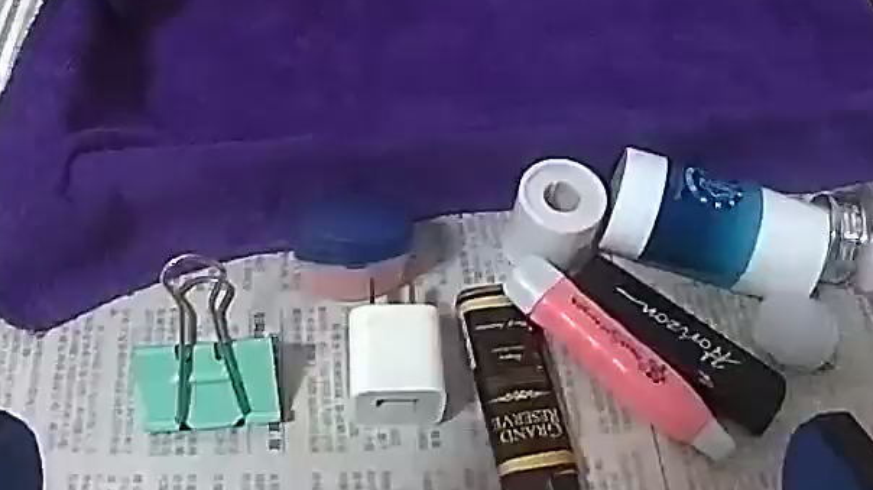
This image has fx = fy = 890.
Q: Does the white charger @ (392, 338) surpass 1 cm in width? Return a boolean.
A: true
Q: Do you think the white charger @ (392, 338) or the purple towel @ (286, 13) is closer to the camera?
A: Closer: the white charger
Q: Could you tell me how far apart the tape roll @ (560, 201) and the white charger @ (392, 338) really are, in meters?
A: I'd say 0.08 m.
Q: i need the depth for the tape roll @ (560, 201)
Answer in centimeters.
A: It's roughly 29 cm from the lens.
